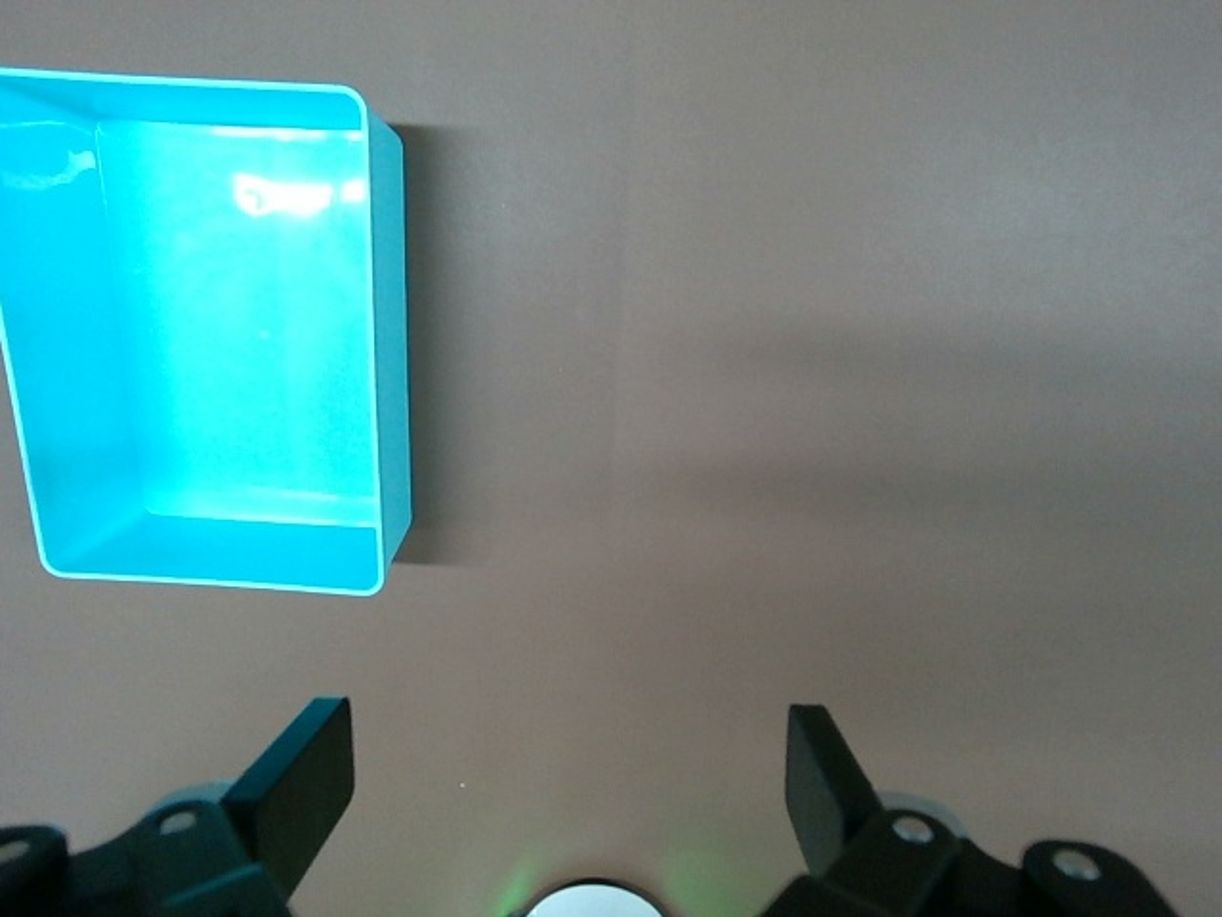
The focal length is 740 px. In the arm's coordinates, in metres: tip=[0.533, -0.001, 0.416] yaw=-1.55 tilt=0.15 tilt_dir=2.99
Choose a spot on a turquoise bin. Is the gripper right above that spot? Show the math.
Turquoise bin: at (392, 344)
Where the gripper would land: (617, 420)
Offset right in the image ≈ -0.157 m
Offset up in the image ≈ 0.064 m
Image right, in the arm's axes = (cos(yaw), sin(yaw)) = (cos(-1.55), sin(-1.55)) = (0.021, -1.000)
Image up, in the arm's axes = (-sin(yaw), cos(yaw)) = (1.000, 0.021)
Move = offset right · image right + offset up · image up = -0.157 · (0.021, -1.000) + 0.064 · (1.000, 0.021) = (0.061, 0.158) m
Target = tip + move = (0.533, -0.001) + (0.061, 0.158) = (0.594, 0.157) m
Length of the move = √(0.061² + 0.158²) = 0.169 m
Lined up (within 0.02 m)? 0.169 ≥ 0.02, so no
